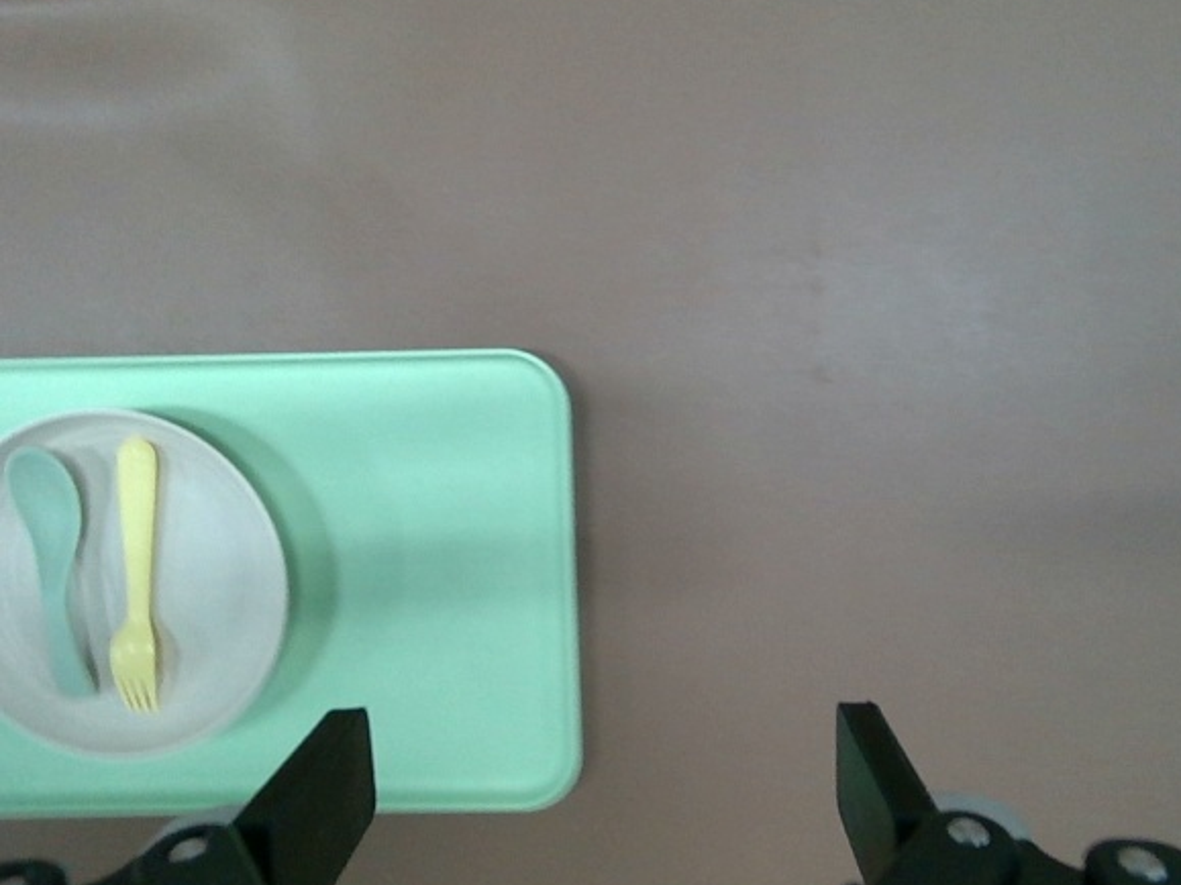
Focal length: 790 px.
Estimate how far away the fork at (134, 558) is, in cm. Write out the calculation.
True span ≈ 15.9 cm
Endpoints: (134, 435), (134, 710)
Span in pixels = 710 − 435 = 275 px
Depth = focal length × true span ÷ span in pixels = 790 × 15.9 ÷ 275 = 45.7 cm
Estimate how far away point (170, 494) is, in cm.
44.4
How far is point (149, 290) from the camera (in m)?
0.44
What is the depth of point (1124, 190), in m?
0.43
